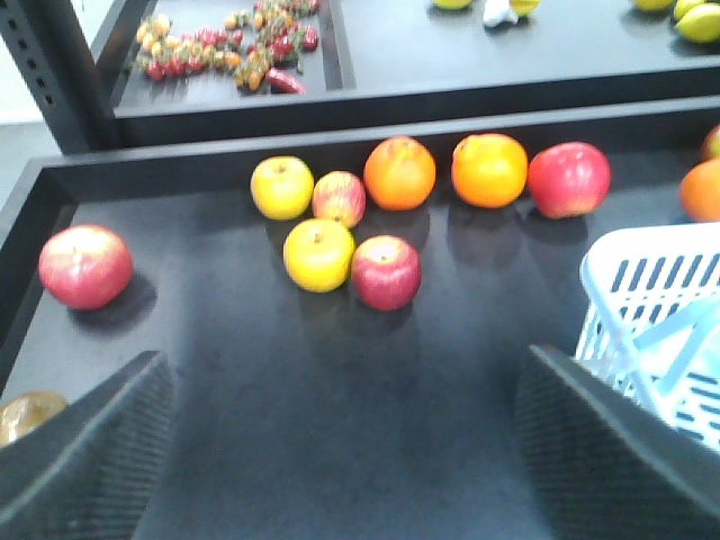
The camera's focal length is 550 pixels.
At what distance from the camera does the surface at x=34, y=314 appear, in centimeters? The z-distance from the camera to the surface at x=34, y=314 is 63.4 cm.
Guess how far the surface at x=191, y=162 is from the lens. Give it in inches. The surface at x=191, y=162 has a depth from the camera of 29.2 in.
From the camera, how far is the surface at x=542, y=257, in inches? From where the picture was taken, the surface at x=542, y=257 is about 26.1 in away.
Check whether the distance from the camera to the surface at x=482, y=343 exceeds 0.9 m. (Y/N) N.
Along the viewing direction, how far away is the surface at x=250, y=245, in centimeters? The distance from the camera to the surface at x=250, y=245 is 69.9 cm.
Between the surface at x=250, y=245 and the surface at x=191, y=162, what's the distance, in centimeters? The estimated distance from the surface at x=191, y=162 to the surface at x=250, y=245 is 14.5 cm.
